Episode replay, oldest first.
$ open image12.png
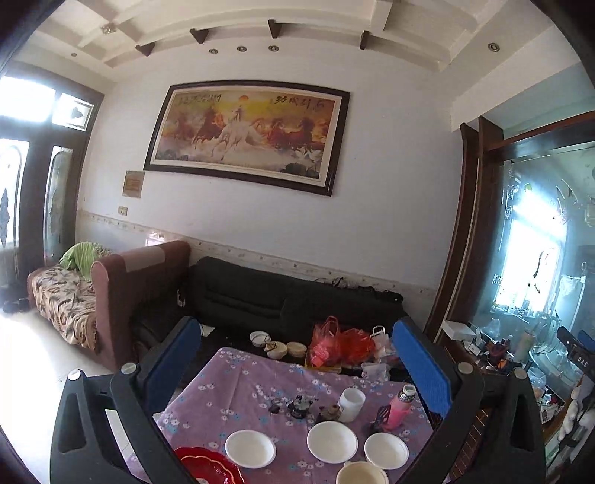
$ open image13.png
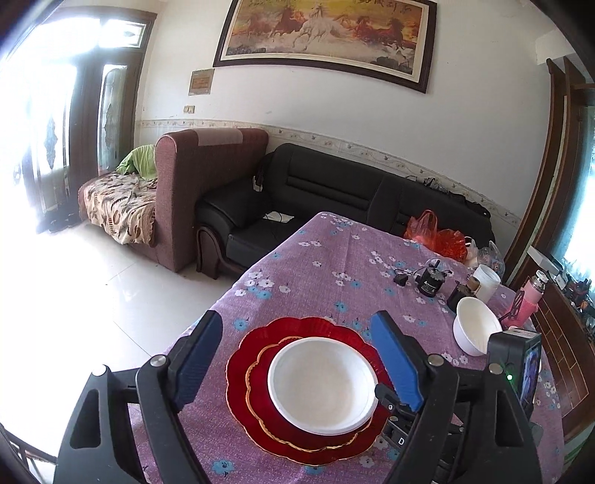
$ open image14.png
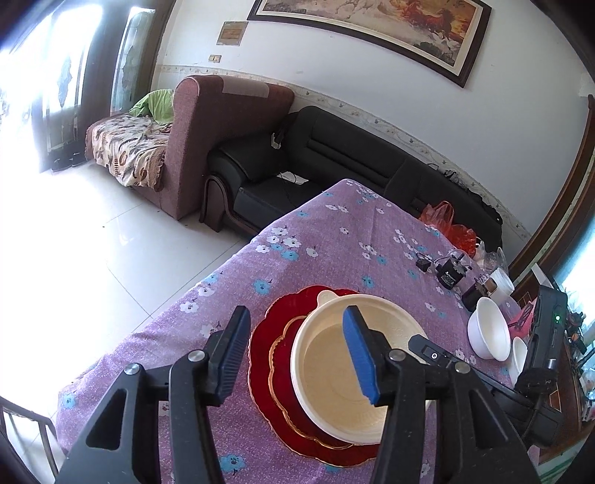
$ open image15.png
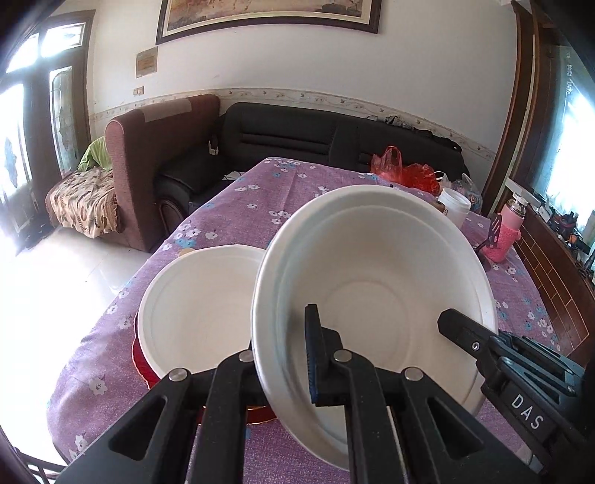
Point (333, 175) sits 2ft from the camera.
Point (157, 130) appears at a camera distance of 3ft.
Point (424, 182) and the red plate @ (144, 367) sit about 4ft from each other.
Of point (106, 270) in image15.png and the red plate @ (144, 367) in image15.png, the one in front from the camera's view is the red plate @ (144, 367) in image15.png.
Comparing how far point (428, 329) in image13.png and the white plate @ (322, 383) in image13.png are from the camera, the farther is point (428, 329) in image13.png.
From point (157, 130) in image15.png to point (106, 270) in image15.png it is 3ft.
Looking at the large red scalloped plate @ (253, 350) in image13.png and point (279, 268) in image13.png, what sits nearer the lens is the large red scalloped plate @ (253, 350) in image13.png.
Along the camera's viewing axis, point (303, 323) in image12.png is 5ft out.
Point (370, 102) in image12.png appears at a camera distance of 6ft.
